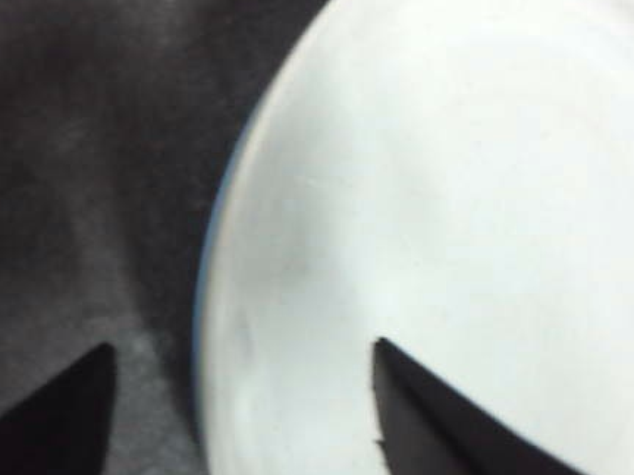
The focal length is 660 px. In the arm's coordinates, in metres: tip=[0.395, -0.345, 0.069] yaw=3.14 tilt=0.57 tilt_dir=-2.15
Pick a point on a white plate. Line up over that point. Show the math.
White plate: at (467, 178)
Spot straight below the gripper: (226, 351)
Offset right in the picture: about 0.071 m
Offset up in the picture: about 0.041 m
Picture right, in the arm's axes = (cos(yaw), sin(yaw)) = (cos(3.14), sin(3.14)) = (-1.000, 0.002)
Picture up, in the arm's axes = (-sin(yaw), cos(yaw)) = (-0.002, -1.000)
Move = offset right * picture right + offset up * picture up = 0.071 * (-1.000, 0.002) + 0.041 * (-0.002, -1.000) = (-0.071, -0.041) m
Goal = tip + move = (0.395, -0.345) + (-0.071, -0.041) = (0.324, -0.386) m
Length of the move = sqrt((-0.071)^2 + (-0.041)^2) = 0.082 m
Lined up before the move (within 0.02 m)? 0.082 >= 0.02, so no
